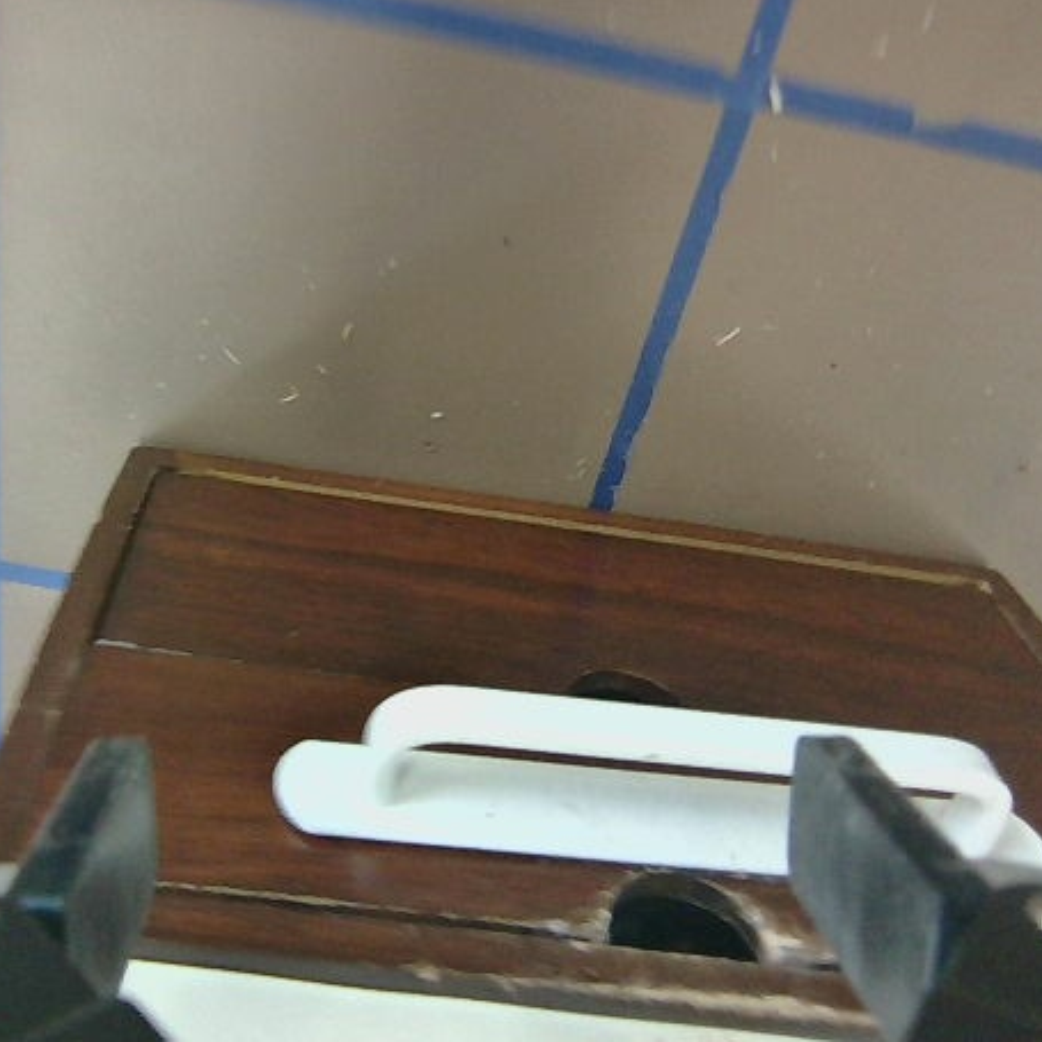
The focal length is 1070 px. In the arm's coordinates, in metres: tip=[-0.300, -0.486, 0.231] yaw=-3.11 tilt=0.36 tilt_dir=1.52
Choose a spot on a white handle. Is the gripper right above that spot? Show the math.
White handle: at (379, 788)
Going straight down, the gripper lands at: (460, 226)
Error right in the picture ≈ -0.021 m
Error up in the picture ≈ -0.085 m
Picture right, in the arm's axes = (cos(yaw), sin(yaw)) = (cos(-3.11), sin(-3.11)) = (-1.000, -0.032)
Picture up, in the arm's axes = (-sin(yaw), cos(yaw)) = (0.032, -1.000)
Move = error right × picture right + error up × picture up = -0.021 × (-1.000, -0.032) + (-0.085) × (0.032, -1.000) = (0.018, 0.086) m
New position = tip + move = (-0.300, -0.486) + (0.018, 0.086) = (-0.282, -0.400) m
Length of the move = √(0.018² + 0.086²) = 0.088 m
Lined up (within 0.02 m)? 0.088 ≥ 0.02, so no
